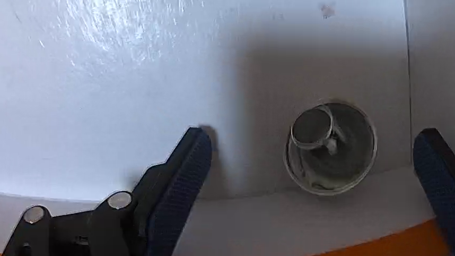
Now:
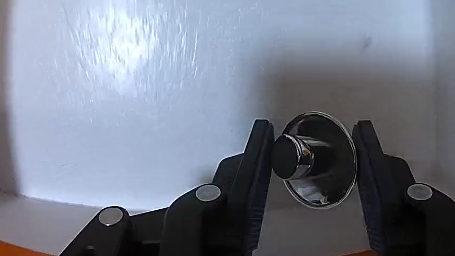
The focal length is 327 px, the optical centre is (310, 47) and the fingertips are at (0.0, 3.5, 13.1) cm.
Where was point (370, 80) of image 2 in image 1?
[341, 60]
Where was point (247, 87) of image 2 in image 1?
[209, 68]
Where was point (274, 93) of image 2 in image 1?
[237, 74]
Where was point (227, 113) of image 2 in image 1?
[188, 98]
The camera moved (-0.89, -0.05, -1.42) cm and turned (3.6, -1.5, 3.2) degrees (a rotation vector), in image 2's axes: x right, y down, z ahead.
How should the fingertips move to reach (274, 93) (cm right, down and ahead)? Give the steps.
Match in image 1: (237, 74)
Lens distortion: small
Corrected for the turn = (237, 74) rotated by (-3.6, 1.5, -3.2) degrees = (248, 98)
Disparity in x = 248 - 274 = -26 px
Pixels from centre = 248 - 310 = -62 px
Depth = (focal length * move right - pixels from centre * move ahead) / disparity = (327 * (-0.89) - (-62) * (-1.42)) / (-26) = (-291.03 - 88.04) / (-26) = -379.07 / (-26) = 14.6 cm
Right of the camera = (x - centre x) * depth / focal length = (274 - 310) * 14.6 / 327 = -1.6 cm
Down from the camera = (y - centre y) * depth / focal length = (93 - 47) * 14.6 / 327 = 2.1 cm
Offset = (right, down, depth) - fingertips = (-1.6, 2.1, 14.6) - (0.0, 3.5, 13.1) = (-1.6, -1.4, 1.5) cm
Would closing now pinch that exact spot? no
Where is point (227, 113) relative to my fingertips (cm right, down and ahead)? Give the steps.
Match in image 1: (188, 98)
Lens distortion: too large to triangulate
Estimated depth ~ 14.0 cm
Right of the camera ~ -3.7 cm
Down from the camera ~ 2.9 cm
Offset = (right, down, depth) - fingertips = (-3.7, 2.9, 14.0) - (0.0, 3.5, 13.1) = (-3.7, -0.6, 0.9) cm
Would closing now pinch that exact spot? maybe
